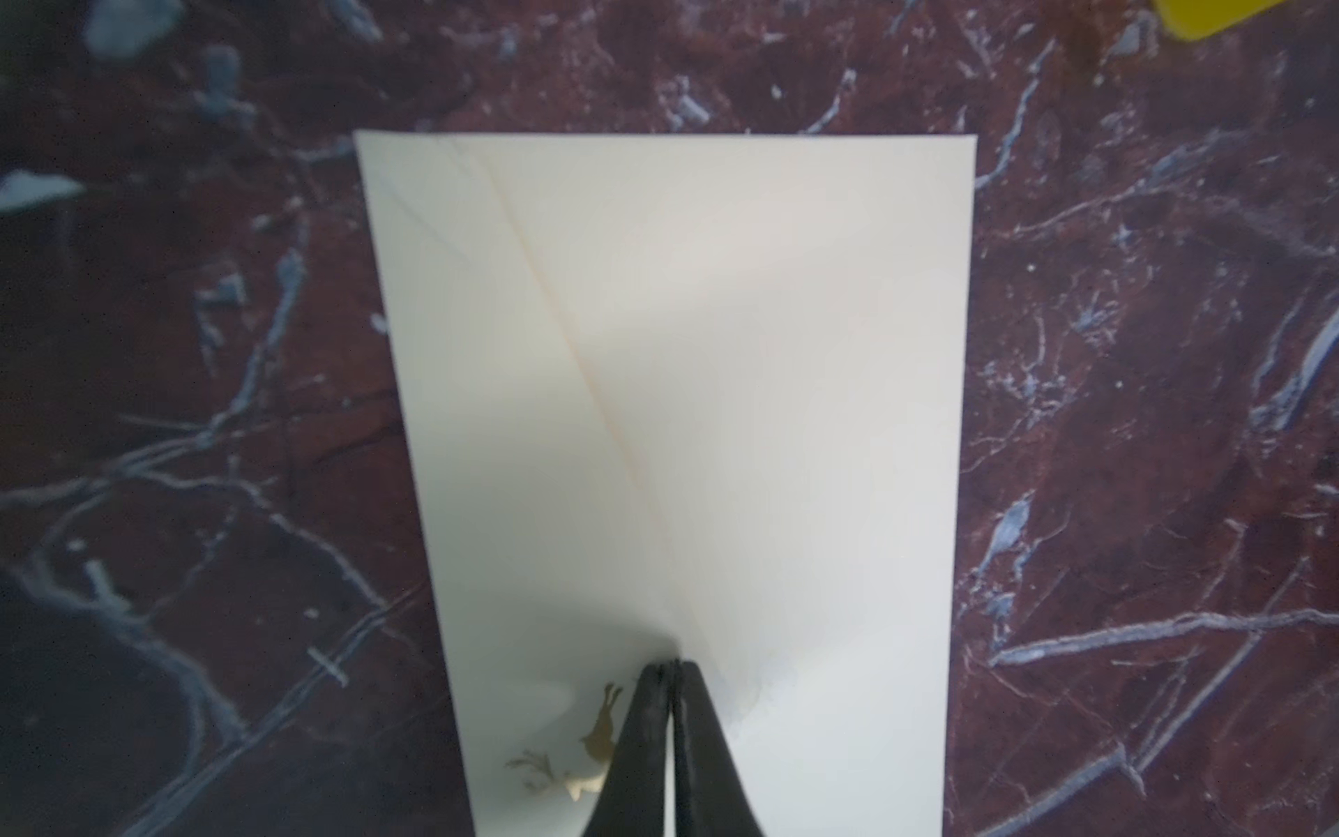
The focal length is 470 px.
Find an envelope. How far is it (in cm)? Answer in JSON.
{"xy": [676, 318], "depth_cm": 8.6}
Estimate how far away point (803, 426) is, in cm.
9.5
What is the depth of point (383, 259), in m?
0.076
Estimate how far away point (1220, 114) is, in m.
0.104
